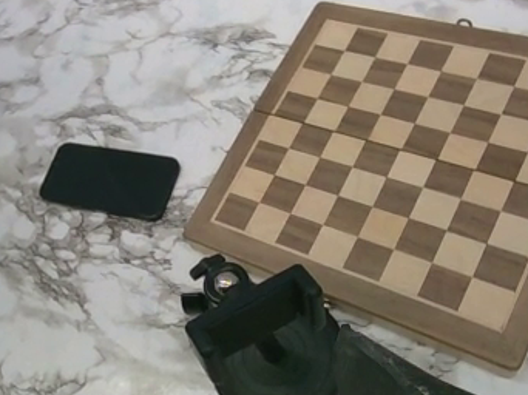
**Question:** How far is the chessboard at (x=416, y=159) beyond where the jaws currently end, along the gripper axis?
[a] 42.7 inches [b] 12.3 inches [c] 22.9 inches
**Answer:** b

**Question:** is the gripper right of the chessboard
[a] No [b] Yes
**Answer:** a

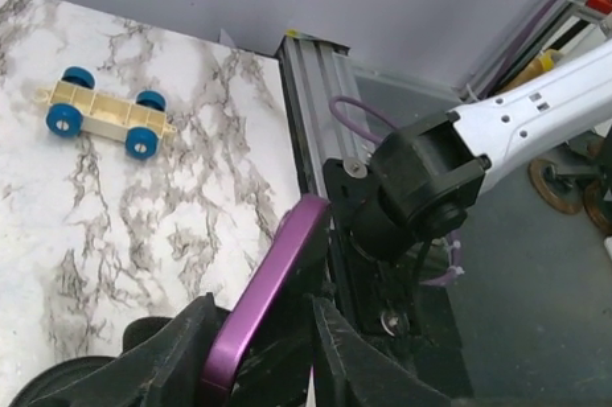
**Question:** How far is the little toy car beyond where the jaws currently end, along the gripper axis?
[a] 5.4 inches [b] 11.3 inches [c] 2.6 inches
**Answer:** b

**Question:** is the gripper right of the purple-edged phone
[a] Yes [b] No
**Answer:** b

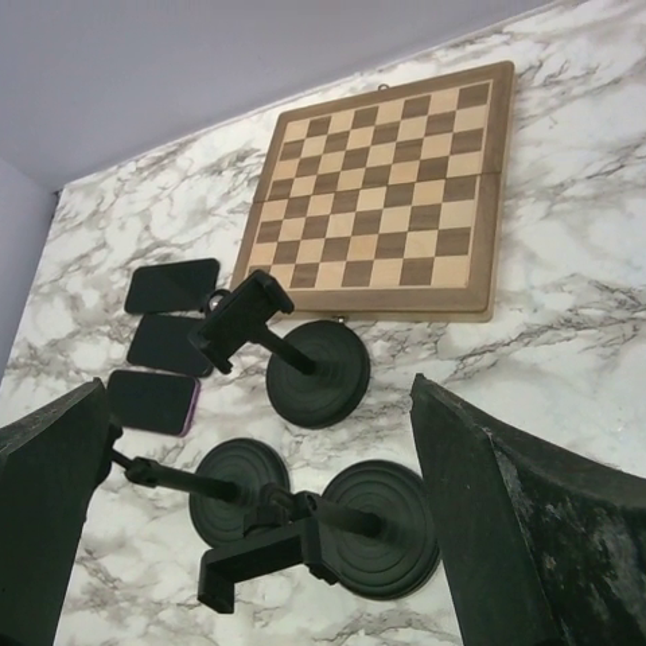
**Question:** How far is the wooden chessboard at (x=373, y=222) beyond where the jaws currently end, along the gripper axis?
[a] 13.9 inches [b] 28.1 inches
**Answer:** a

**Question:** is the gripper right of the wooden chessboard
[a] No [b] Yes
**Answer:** a

